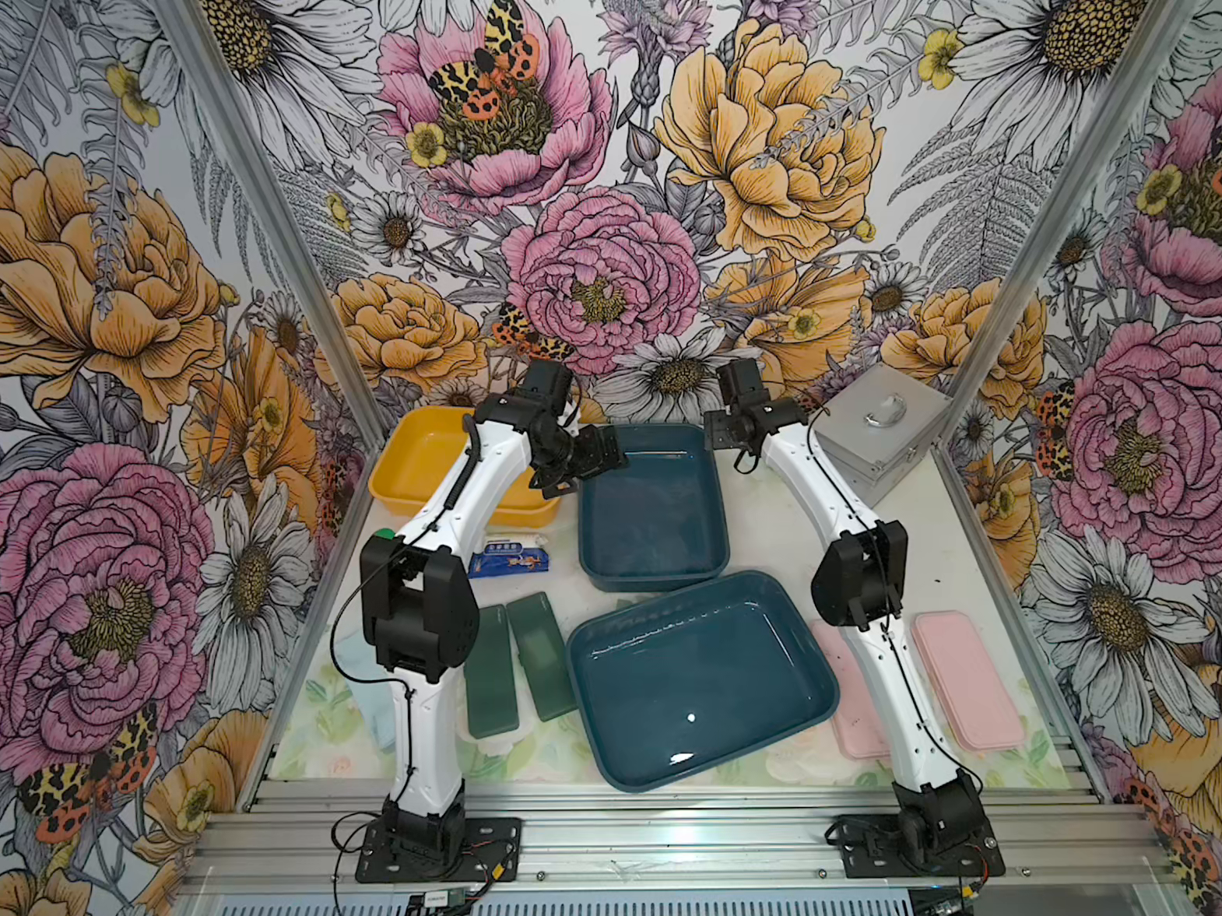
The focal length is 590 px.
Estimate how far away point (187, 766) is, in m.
0.74
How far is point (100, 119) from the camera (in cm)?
62.4
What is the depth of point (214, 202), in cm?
79.5
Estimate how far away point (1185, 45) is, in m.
0.72
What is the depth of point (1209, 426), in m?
0.69
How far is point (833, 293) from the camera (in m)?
1.03
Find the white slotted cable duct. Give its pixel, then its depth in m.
(491, 914), 0.718 m
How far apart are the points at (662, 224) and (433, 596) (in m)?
0.70
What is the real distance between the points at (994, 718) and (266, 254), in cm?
128.0
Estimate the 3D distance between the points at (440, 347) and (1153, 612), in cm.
118.2
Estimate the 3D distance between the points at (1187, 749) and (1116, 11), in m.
0.92
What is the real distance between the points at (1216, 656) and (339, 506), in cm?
133.2
